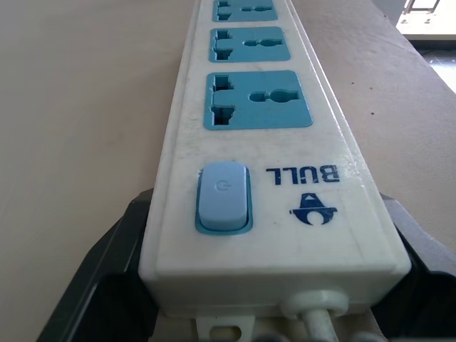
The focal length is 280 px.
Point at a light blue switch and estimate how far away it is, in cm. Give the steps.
Position in the image: (222, 204)
Edges: (199, 196), (247, 196)
Size in the image = 247 - 199 = 48 px
True size: about 1.1 cm
Distance from the camera = focal length * true size / size in the image = 280 * 1.1 / 48 = 6.4 cm
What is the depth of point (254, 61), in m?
0.108
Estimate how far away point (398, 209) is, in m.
0.075
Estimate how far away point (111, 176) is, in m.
0.118
